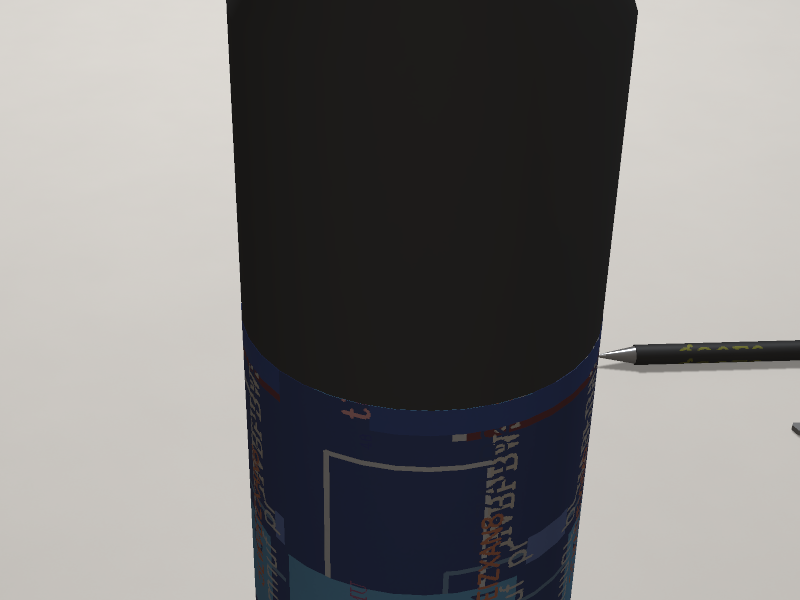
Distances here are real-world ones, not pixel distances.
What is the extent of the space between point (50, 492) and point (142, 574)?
0.059 m

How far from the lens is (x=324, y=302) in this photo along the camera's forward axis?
0.953 ft

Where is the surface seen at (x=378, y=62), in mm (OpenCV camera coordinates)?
(-4, -45, 258)

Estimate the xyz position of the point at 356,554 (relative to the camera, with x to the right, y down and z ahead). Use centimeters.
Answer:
(-1.0, 6.0, 32.4)

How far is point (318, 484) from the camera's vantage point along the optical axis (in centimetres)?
31.8

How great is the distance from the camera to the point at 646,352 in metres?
0.583

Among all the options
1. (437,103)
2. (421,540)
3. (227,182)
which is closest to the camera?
(437,103)

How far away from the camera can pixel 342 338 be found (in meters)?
0.293

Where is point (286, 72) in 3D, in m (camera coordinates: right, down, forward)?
(-0.022, -0.045, 0.268)

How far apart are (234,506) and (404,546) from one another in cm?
19.7

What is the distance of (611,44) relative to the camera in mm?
273

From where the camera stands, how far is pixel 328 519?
1.056 ft

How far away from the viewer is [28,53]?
0.872 m

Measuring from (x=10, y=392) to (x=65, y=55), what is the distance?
36.7 centimetres

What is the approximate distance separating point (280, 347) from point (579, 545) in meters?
0.220

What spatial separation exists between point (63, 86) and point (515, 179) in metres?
0.610

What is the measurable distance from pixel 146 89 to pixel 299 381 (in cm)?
55.6

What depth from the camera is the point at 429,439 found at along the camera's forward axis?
0.302 meters

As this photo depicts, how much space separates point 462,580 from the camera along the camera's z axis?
326 millimetres

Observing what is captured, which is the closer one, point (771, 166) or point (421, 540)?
point (421, 540)

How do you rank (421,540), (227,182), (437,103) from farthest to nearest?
(227,182), (421,540), (437,103)

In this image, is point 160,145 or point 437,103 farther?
point 160,145

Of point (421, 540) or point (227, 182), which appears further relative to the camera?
point (227, 182)
